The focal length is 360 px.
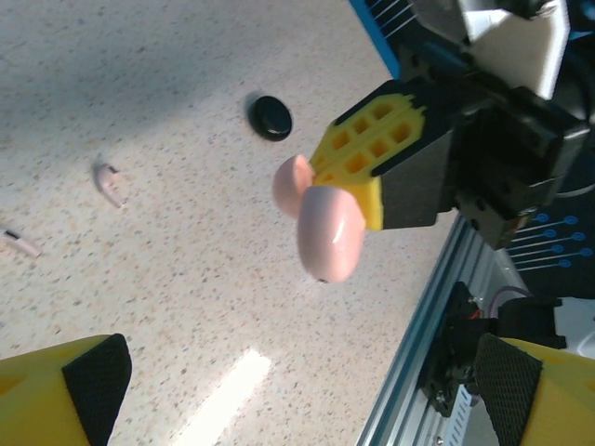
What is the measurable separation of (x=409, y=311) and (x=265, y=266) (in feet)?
0.760

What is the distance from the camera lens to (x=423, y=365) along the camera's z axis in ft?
1.514

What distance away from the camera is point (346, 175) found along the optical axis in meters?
0.163

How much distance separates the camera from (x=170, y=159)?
307 mm

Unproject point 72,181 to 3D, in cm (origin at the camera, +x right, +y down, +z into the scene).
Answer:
(-15.9, -2.9, 25.4)

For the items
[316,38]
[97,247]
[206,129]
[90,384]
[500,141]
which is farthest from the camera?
[316,38]

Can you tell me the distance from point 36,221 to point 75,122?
8.0 centimetres

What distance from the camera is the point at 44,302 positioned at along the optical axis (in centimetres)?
22.6

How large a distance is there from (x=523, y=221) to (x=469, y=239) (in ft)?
1.687

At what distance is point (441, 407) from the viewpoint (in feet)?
1.492

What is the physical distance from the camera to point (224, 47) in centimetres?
37.7

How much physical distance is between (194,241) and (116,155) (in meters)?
0.090

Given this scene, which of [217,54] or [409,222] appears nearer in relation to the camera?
[409,222]

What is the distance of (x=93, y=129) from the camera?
272 mm

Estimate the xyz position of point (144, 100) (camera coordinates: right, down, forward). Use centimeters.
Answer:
(-12.9, -10.3, 30.4)

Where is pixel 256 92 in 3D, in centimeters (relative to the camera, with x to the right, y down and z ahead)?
(-4.5, -14.1, 39.1)

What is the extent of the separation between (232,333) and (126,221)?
124 millimetres

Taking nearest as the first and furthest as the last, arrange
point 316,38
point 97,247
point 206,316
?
point 97,247, point 206,316, point 316,38

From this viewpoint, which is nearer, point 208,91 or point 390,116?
point 390,116

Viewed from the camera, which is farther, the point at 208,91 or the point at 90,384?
the point at 208,91

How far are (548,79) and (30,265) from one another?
0.295m

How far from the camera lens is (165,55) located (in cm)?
32.9

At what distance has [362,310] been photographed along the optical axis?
0.414 metres
